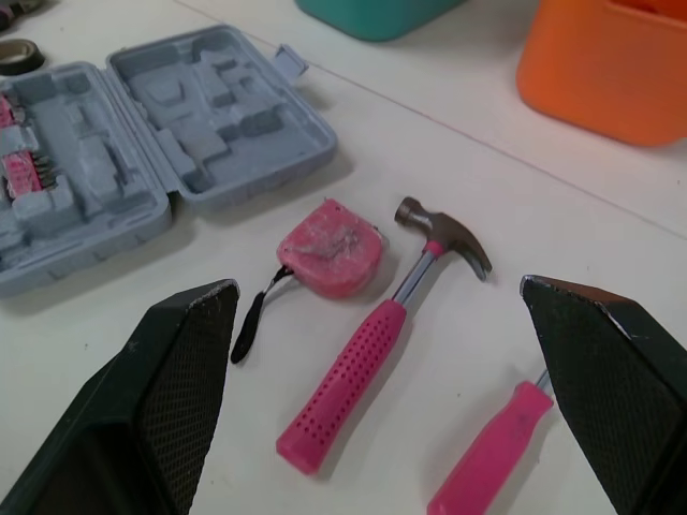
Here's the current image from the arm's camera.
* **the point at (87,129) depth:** 33 cm
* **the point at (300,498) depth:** 20 cm
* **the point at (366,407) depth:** 22 cm
